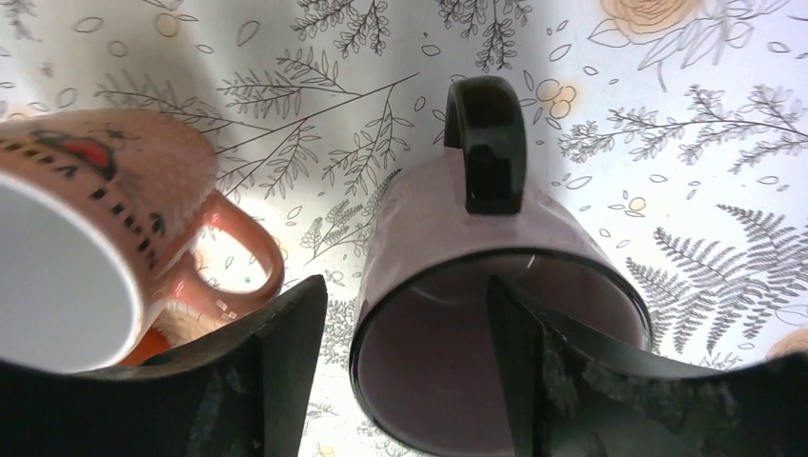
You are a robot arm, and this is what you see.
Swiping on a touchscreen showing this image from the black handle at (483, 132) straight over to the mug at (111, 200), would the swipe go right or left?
left
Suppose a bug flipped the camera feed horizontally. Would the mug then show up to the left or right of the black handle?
right
